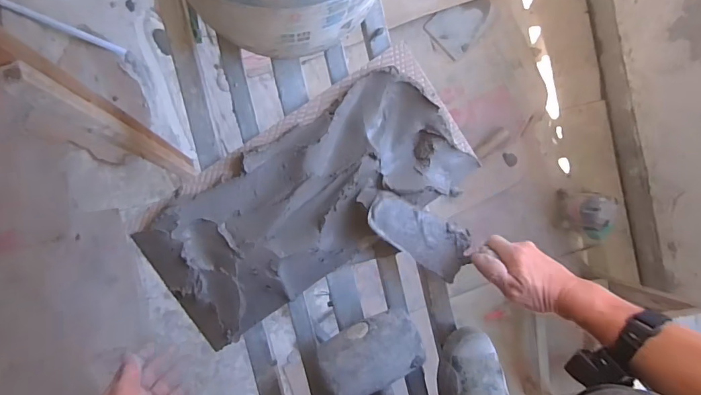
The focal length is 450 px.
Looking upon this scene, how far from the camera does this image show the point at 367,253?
60.8 cm

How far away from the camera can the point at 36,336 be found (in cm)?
113.7

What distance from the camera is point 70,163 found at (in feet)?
3.737

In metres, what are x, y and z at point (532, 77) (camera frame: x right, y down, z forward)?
(0.520, -0.342, 1.272)

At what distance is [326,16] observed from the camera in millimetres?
448

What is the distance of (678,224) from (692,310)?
29.8 cm

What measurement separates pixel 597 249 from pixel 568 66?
582 millimetres

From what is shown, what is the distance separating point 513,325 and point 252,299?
1041 millimetres

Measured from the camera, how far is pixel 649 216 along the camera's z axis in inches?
50.02

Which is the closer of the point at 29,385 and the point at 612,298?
the point at 612,298

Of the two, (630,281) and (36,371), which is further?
(630,281)

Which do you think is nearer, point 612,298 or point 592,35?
point 612,298

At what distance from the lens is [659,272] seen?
127.0cm

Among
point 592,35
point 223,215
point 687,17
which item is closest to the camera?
point 223,215

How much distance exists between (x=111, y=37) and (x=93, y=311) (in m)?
0.718

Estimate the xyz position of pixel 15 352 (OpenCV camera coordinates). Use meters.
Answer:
(-0.846, 0.391, 1.125)

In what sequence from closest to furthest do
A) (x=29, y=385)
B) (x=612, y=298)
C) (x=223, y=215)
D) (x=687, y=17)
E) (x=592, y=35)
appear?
(x=612, y=298) → (x=223, y=215) → (x=687, y=17) → (x=29, y=385) → (x=592, y=35)

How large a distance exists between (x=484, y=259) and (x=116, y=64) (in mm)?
1071

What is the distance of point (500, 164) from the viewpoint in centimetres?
127.1

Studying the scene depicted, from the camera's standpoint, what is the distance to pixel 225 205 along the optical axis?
57.1cm

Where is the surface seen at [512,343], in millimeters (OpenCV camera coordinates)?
(490, 442, 1347)

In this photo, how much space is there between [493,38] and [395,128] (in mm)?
824

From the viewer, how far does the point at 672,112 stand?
3.695 ft
